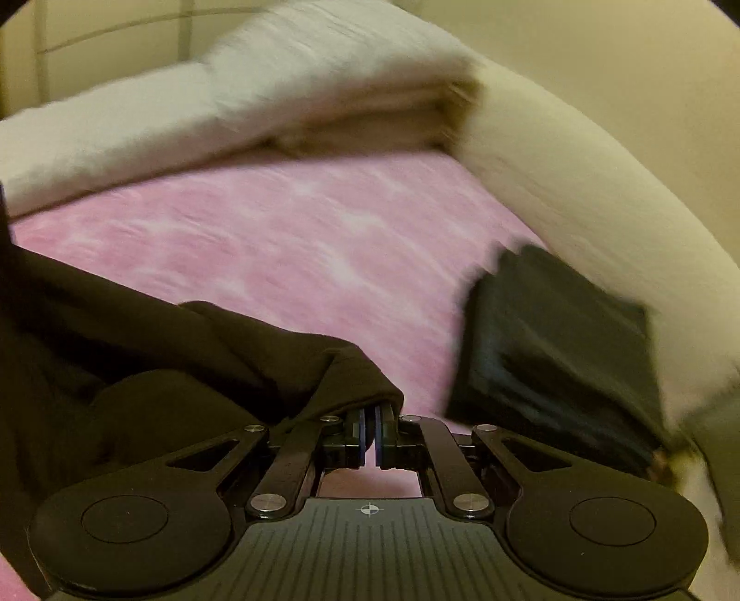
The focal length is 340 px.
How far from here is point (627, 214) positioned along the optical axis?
435mm

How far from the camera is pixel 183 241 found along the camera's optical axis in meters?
0.441

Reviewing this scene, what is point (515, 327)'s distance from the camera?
306 mm

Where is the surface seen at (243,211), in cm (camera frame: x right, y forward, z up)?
(-17.8, 49.7, 15.4)

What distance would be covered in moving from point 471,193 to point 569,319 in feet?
1.326

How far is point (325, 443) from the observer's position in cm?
8.4

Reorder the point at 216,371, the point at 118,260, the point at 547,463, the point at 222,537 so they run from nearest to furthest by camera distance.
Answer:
the point at 222,537 < the point at 547,463 < the point at 216,371 < the point at 118,260

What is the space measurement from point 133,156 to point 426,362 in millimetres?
576

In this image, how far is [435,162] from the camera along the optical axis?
701 mm

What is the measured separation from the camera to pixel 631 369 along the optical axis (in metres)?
0.301

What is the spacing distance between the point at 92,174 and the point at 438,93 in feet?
2.212

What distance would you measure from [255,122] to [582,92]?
0.634 m

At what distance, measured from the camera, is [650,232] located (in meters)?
0.403

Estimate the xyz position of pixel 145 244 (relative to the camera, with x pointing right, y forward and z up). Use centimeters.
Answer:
(-31.1, 42.8, 9.8)

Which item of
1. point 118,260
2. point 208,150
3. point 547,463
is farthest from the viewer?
point 208,150

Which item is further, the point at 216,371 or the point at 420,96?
the point at 420,96

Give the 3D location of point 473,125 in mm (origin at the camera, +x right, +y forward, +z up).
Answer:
(242, 633, 396)

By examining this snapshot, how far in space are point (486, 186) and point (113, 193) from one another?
2.428ft

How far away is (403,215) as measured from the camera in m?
0.552

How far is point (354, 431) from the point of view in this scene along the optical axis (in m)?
0.092

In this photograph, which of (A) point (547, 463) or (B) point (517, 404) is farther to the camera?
(B) point (517, 404)

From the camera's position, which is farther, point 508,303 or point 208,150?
point 208,150

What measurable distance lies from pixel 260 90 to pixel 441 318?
0.470 metres
